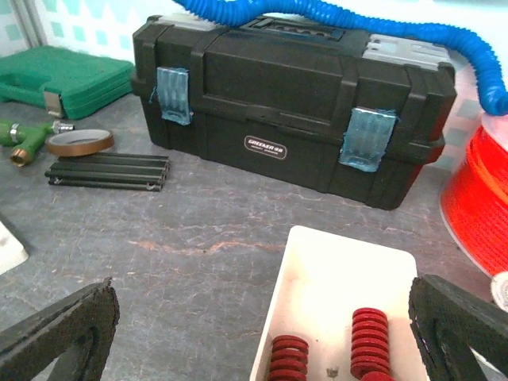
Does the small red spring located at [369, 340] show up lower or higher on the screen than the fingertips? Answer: lower
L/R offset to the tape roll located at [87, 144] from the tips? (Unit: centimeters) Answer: 24.0 centimeters to the left
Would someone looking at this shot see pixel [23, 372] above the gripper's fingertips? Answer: no
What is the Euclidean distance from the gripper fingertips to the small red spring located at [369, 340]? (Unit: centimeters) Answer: 20.1 centimeters
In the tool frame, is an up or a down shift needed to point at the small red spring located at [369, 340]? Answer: down
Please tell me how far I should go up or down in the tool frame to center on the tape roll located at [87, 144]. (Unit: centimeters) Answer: 6.7 centimeters down
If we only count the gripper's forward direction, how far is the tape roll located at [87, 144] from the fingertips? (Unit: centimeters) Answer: 34.0 centimeters
